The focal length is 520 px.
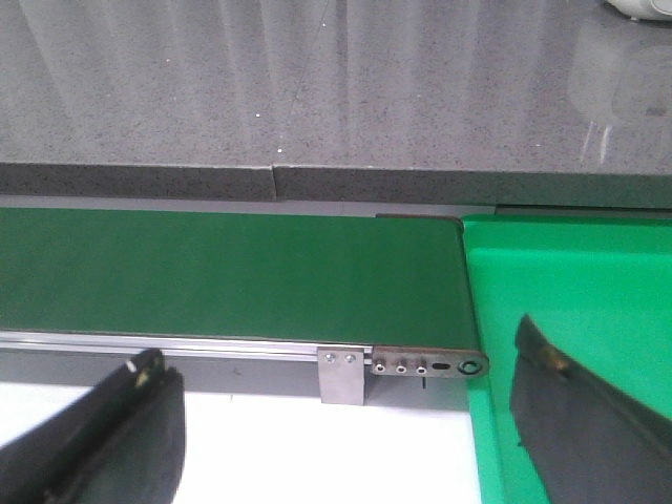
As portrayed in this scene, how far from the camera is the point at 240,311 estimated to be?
1.291 ft

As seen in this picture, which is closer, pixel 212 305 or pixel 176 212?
pixel 212 305

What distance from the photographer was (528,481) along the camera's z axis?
35.7 cm

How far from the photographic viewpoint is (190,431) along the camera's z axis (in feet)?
1.296

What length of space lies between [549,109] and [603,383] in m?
0.555

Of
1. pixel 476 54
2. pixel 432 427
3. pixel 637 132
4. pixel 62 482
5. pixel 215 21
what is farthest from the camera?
pixel 215 21

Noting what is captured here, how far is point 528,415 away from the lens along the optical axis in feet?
0.350

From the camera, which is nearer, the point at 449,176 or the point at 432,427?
the point at 432,427

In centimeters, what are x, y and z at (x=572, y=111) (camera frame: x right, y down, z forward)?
(26.5, -14.1, 57.5)

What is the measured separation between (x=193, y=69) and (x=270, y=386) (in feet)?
1.519

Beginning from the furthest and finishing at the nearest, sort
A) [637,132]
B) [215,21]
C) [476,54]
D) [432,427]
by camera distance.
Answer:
[215,21] → [476,54] → [637,132] → [432,427]

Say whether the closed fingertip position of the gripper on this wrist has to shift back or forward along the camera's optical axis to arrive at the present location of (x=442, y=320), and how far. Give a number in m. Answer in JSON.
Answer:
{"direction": "forward", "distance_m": 0.264}

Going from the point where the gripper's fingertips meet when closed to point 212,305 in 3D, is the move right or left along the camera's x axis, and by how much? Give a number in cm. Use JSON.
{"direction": "left", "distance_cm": 9.5}

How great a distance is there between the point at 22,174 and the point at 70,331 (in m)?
0.232

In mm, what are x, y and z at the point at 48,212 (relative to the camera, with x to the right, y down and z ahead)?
(-267, -26, 491)

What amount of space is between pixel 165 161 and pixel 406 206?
9.68 inches

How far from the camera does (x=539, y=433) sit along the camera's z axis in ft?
0.336

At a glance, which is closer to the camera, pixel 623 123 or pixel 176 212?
pixel 176 212

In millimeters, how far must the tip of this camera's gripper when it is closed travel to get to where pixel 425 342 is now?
260

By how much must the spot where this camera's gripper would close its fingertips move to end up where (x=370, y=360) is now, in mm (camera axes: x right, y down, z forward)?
(24, 54, 252)

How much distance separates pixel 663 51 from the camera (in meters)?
0.707

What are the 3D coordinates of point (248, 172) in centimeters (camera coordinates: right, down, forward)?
(-8.3, -6.6, 50.8)

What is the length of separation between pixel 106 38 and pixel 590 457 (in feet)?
2.919

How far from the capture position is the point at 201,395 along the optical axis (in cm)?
42.0

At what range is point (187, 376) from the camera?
1.422 ft

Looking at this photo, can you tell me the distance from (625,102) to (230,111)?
449mm

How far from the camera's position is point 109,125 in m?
0.577
